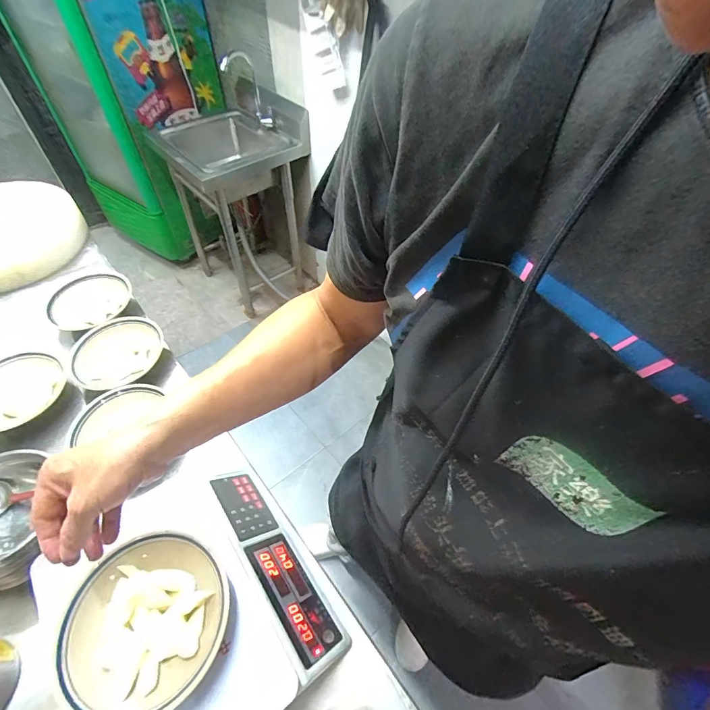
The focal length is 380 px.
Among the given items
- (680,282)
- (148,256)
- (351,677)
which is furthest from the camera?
(148,256)

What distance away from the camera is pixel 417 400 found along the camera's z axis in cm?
30.9

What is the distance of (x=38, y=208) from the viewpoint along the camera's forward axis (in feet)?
3.77

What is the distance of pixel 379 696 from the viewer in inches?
21.61

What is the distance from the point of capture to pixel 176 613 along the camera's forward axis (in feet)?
1.58

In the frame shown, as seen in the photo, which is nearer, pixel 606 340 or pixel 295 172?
pixel 606 340

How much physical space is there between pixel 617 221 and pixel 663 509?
0.15 metres

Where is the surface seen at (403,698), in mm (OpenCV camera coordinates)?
(69, 490, 547)

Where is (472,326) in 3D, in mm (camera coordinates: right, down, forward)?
(74, -18, 243)

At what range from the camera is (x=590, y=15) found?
0.16 m

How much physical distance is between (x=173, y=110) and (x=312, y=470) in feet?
5.43

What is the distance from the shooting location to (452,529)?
0.32 meters

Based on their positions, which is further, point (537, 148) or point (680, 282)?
point (537, 148)

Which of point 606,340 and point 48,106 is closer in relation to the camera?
point 606,340

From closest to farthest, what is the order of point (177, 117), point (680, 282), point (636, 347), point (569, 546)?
point (680, 282) → point (636, 347) → point (569, 546) → point (177, 117)

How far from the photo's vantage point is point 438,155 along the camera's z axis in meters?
0.23

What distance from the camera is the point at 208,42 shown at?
1.69 m

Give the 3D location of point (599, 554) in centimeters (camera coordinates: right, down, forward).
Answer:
(14.6, 11.9, 22.9)

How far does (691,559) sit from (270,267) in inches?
87.90

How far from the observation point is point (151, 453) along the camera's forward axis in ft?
1.18

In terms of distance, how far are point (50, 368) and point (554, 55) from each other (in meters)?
1.00

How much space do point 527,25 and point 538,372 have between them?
6.75 inches

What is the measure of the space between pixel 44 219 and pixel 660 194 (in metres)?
1.52
